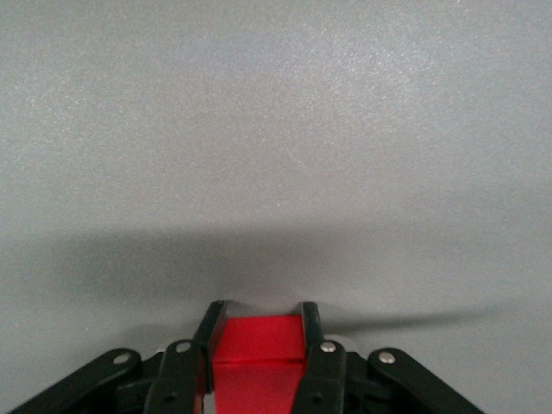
Which of the spot at pixel [9, 290] and the spot at pixel [279, 379] is at the greater distance from the camera? Reply in plain English. As for the spot at pixel [9, 290] and the spot at pixel [279, 379], the farther away is the spot at pixel [9, 290].
Give me the direct distance from the spot at pixel [257, 88] to the spot at pixel [271, 196]. Reply in plain English. In the real scene, the spot at pixel [257, 88] and the spot at pixel [271, 196] are separated by 4.6 cm, point to point.
Locate the red cube with one point. It may not be in the frame, in which case answer "n/a". [256, 353]
